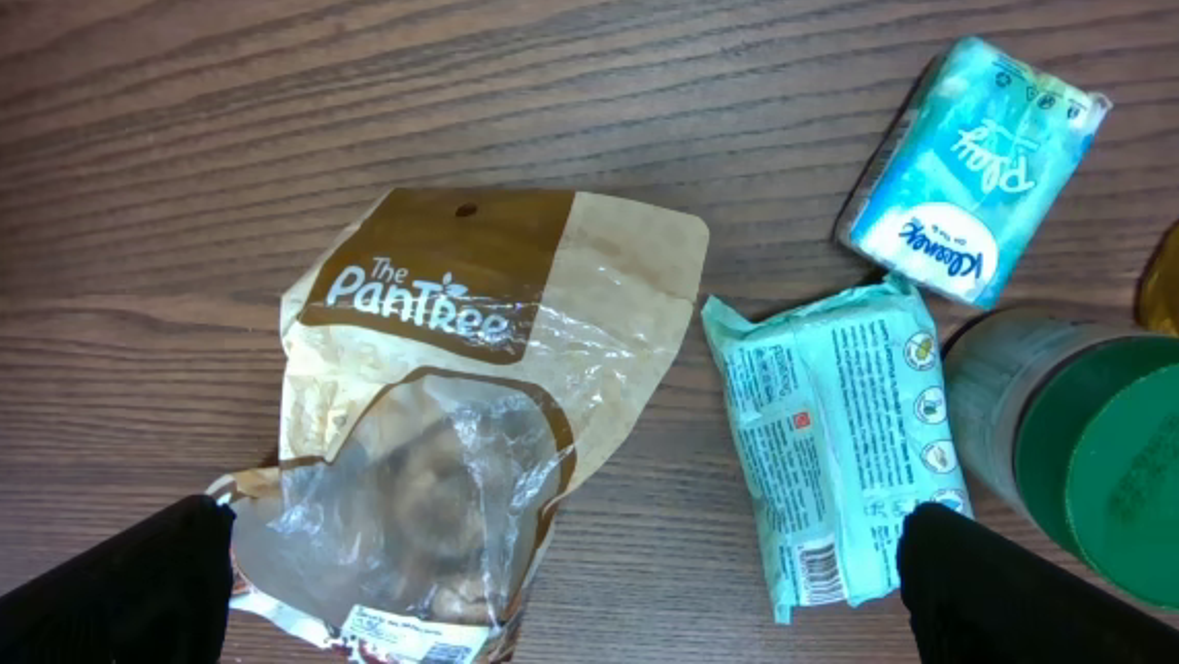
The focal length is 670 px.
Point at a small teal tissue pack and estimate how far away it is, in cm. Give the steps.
Location: (978, 170)
Endpoints: (906, 275), (1032, 67)
Apparent size = √((1032 - 906)² + (275 - 67)²) = 243 px
Physical size ≈ 7.4 cm
Distance = focal length × physical size / apparent size = 670 × 7.4 / 243 = 20.4 cm
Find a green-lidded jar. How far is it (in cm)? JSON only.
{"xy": [1134, 467], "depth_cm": 16.3}
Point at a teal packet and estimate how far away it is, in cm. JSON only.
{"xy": [829, 434], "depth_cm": 22.7}
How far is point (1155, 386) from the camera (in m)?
0.16
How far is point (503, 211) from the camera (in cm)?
21.6
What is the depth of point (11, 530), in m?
0.29
